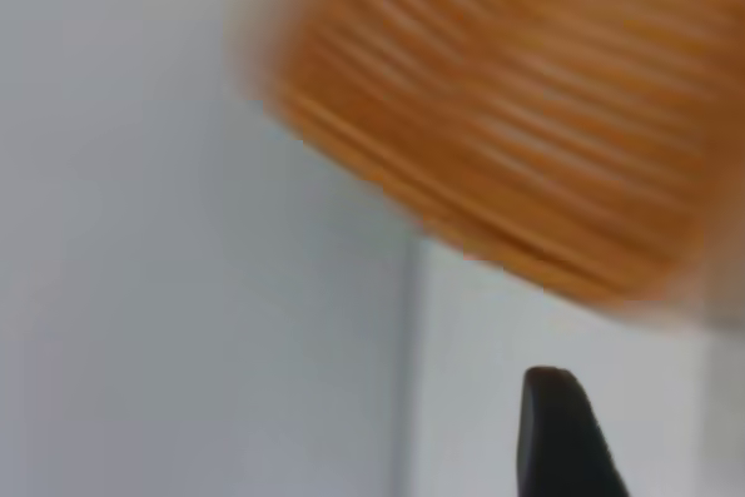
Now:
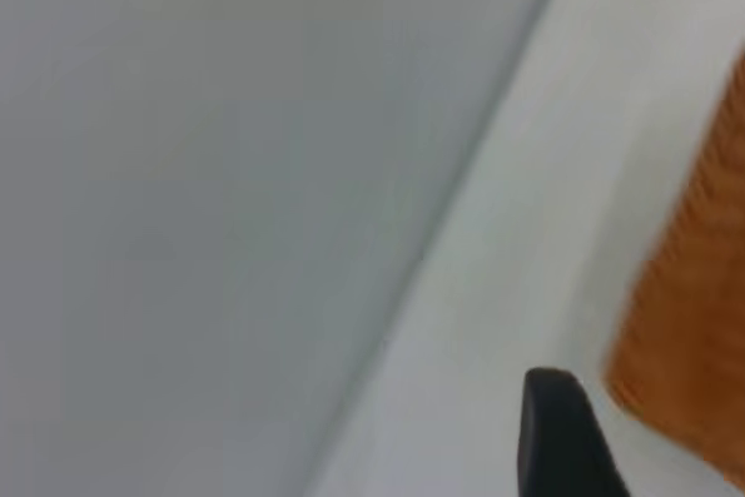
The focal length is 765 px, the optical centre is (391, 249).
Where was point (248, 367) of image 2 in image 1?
out of view
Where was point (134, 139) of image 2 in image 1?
out of view
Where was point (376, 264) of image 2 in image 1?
[321, 407]
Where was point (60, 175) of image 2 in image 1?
out of view
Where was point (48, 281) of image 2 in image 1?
out of view
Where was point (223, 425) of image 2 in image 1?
out of view
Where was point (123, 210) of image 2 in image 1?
out of view
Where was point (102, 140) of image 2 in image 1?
out of view
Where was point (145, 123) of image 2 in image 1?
out of view
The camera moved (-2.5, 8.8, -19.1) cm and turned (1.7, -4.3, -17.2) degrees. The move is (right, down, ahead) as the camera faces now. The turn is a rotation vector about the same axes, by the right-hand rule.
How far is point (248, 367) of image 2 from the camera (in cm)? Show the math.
Match in image 1: out of view, so can't triangulate
Estimated depth ≈ 61.5 cm
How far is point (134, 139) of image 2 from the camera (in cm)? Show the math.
Match in image 1: out of view, so can't triangulate
Estimated depth ≈ 49.4 cm
